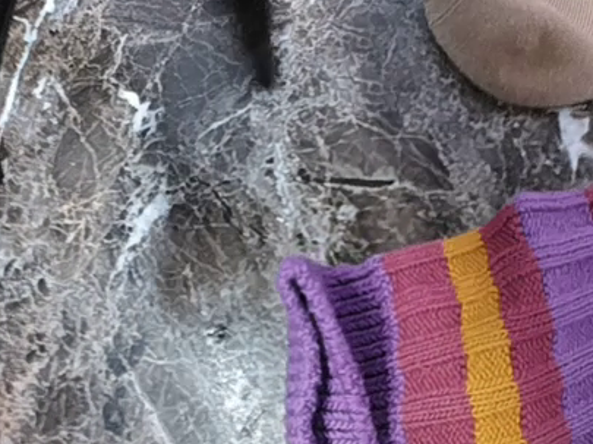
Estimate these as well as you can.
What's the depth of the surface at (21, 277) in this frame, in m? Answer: approx. 0.155 metres
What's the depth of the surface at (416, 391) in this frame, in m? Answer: approx. 0.097 metres
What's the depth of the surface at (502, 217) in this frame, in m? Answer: approx. 0.107 metres
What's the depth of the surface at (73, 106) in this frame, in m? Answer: approx. 0.186 metres
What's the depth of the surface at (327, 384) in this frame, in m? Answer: approx. 0.101 metres
